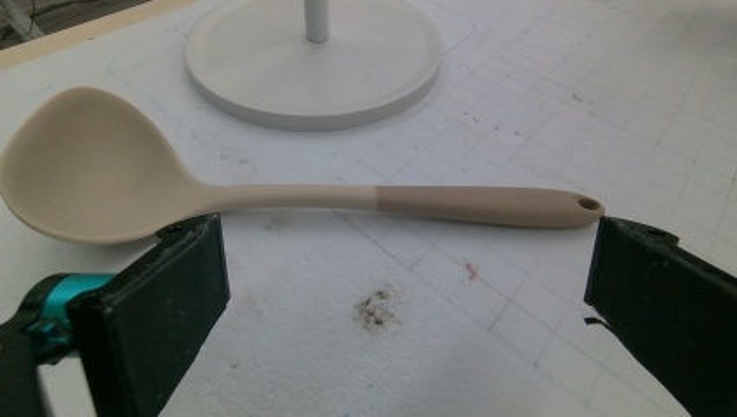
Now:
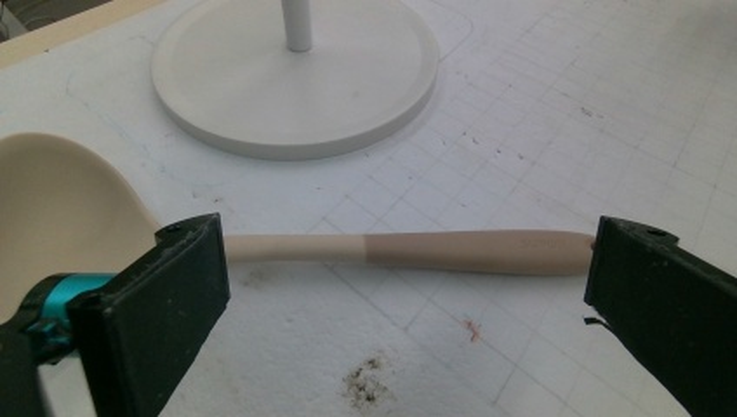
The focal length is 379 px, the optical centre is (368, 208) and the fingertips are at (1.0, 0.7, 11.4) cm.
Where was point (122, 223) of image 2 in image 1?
[162, 177]
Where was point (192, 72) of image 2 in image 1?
[221, 56]
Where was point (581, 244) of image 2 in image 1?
[570, 201]
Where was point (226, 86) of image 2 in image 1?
[252, 68]
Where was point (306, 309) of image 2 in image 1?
[322, 250]
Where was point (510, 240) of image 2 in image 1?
[505, 195]
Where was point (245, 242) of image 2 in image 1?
[267, 189]
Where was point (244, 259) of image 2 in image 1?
[266, 204]
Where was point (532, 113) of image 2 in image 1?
[528, 98]
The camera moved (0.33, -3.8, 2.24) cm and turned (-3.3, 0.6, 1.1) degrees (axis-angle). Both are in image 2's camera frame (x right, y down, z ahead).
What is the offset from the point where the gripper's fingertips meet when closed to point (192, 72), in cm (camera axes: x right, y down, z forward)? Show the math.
Same point in image 1: (221, 56)
Lens distortion: small
Without the rotation = (221, 56) rotated by (3.3, -0.6, -1.1) degrees = (209, 32)
Disparity in y = 32 - 72 = -40 px
Pixels from centre = 32 - 208 = -176 px
Depth = (focal length * move down - pixels from centre * move ahead) / disparity = (379 * (-3.8) - (-176) * 2.24) / (-40) = (-1440.2 - (-394.24)) / (-40) = -1045.96 / (-40) = 26.1 cm
Right of the camera ≈ -12.3 cm
Down from the camera ≈ -9.5 cm
From the fingertips = (right, down, depth) - fingertips = (-12.3, -9.5, 26.1) - (1.0, 0.7, 11.4) = (-13.3, -10.2, 14.7) cm
Between the fingers? no
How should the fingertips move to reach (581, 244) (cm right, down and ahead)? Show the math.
Same point in image 1: (570, 201)
Lens distortion: small
Without the rotation = (570, 201) rotated by (3.3, -0.6, -1.1) degrees = (565, 175)
Disparity in y = 175 - 244 = -69 px
Pixels from centre = 175 - 208 = -33 px
Depth = (focal length * move down - pixels from centre * move ahead) / disparity = (379 * (-3.8) - (-33) * 2.24) / (-69) = (-1440.2 - (-73.92)) / (-69) = -1366.28 / (-69) = 19.8 cm
Right of the camera = (x - centre x) * depth / focal length = (581 - 368) * 19.8 / 379 = 11.1 cm
Down from the camera = (y - centre y) * depth / focal length = (244 - 208) * 19.8 / 379 = 1.9 cm
From the fingertips = (right, down, depth) - fingertips = (11.1, 1.9, 19.8) - (1.0, 0.7, 11.4) = (10.1, 1.2, 8.4) cm
Between the fingers? no
